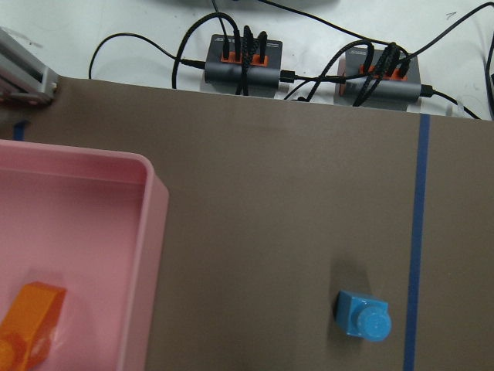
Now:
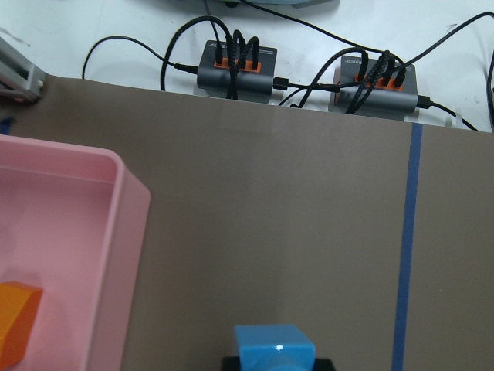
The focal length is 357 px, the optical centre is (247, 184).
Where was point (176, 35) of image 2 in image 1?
[188, 34]
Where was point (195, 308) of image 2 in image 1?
[218, 300]
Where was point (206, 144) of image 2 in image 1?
[221, 140]
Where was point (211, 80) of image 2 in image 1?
[219, 75]
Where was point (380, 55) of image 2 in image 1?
[386, 46]
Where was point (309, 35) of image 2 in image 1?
[313, 26]
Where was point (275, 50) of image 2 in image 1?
[280, 43]
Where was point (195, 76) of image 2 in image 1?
[202, 71]
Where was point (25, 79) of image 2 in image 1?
[40, 81]
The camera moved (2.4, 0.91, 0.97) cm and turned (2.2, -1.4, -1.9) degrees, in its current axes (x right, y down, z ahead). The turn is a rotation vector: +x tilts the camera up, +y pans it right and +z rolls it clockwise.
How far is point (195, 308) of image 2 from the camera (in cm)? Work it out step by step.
Match in image 1: (218, 300)
Lens distortion: small
Corrected for the turn = (218, 300) rotated by (-2.2, 1.4, 1.9) degrees = (222, 314)
Shift in x = 222 - 195 = 27 px
Pixels from centre = 222 - 247 = -25 px
Depth = (focal length * move right - pixels from centre * move ahead) / shift = (357 * 2.4 - (-25) * 0.97) / 27 = (856.8 - (-24.25)) / 27 = 881.05 / 27 = 32.6 cm
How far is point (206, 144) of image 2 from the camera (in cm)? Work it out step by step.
Match in image 1: (221, 140)
Lens distortion: small
Corrected for the turn = (221, 140) rotated by (-2.2, 1.4, 1.9) degrees = (231, 153)
Shift in x = 231 - 206 = 25 px
Pixels from centre = 231 - 247 = -16 px
Depth = (focal length * move right - pixels from centre * move ahead) / shift = (357 * 2.4 - (-16) * 0.97) / 25 = (856.8 - (-15.52)) / 25 = 872.32 / 25 = 34.9 cm
